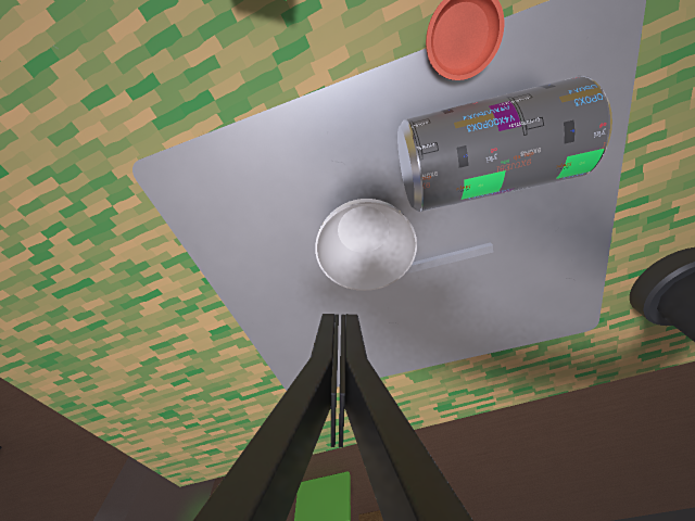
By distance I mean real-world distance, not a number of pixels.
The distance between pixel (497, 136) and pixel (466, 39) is 0.08 meters.
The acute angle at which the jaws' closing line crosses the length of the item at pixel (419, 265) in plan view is 18°.
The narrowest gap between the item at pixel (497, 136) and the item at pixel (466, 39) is 0.02 meters.
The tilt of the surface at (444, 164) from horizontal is 12°.
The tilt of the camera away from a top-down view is 32°.
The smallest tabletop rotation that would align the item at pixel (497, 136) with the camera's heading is 78°.
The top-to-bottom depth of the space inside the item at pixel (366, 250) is 0.04 meters.
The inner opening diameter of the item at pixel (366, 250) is 0.08 meters.
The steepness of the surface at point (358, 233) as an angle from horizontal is 0°.
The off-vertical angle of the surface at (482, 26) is 89°.
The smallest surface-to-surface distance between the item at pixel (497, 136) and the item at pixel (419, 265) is 0.07 meters.
